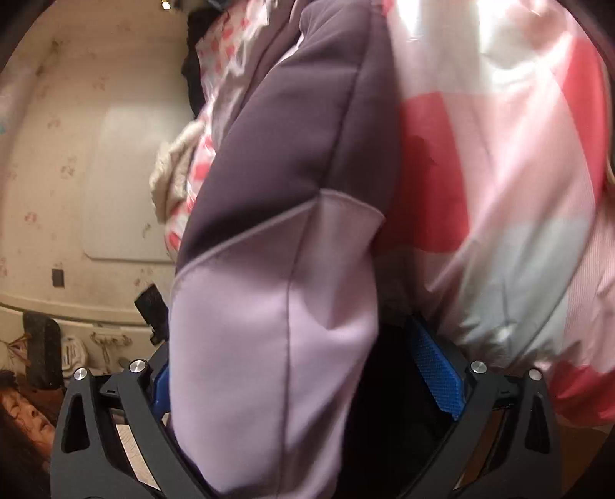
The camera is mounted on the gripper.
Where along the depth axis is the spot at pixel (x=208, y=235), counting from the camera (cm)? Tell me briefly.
Close to 6.7 cm.
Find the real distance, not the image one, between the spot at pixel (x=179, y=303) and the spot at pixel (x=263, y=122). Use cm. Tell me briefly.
Straight line: 6.5 cm.
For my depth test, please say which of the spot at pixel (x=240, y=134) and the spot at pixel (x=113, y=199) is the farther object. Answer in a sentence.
The spot at pixel (x=113, y=199), it's more distant.
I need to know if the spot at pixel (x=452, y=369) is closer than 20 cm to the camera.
yep
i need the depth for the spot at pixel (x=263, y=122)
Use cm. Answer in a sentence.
I'd estimate 7.1 cm.
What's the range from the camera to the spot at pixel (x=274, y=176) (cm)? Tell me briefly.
About 6.7 cm from the camera.
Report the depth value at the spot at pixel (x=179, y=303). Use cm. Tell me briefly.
Maybe 6.4 cm.
